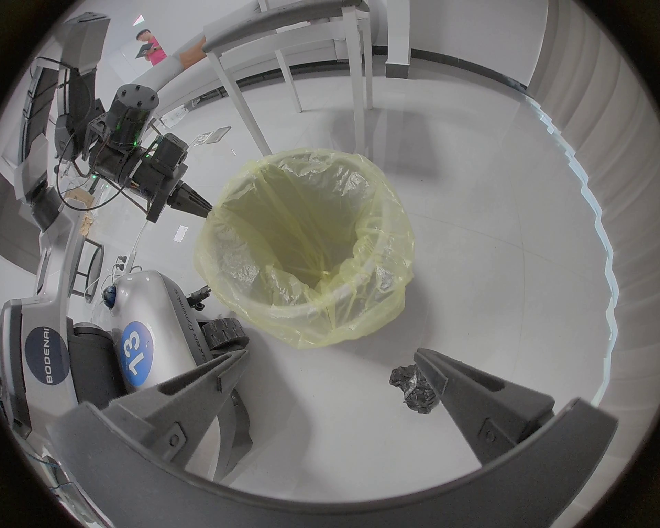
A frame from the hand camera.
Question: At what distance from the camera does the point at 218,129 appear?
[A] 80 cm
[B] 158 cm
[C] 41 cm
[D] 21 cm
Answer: A

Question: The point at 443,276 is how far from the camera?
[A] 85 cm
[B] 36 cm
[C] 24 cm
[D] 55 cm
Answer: B

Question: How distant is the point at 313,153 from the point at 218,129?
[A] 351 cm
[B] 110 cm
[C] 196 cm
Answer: B

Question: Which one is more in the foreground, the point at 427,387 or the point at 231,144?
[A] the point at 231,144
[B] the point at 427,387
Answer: B

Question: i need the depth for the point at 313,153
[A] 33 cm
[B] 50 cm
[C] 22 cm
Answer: C

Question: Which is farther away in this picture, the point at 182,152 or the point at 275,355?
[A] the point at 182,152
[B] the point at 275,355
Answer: B

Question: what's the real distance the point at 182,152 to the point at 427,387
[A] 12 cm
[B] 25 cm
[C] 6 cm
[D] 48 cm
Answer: D

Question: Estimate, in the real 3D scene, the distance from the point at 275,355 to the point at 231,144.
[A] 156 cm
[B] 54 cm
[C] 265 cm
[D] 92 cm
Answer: D

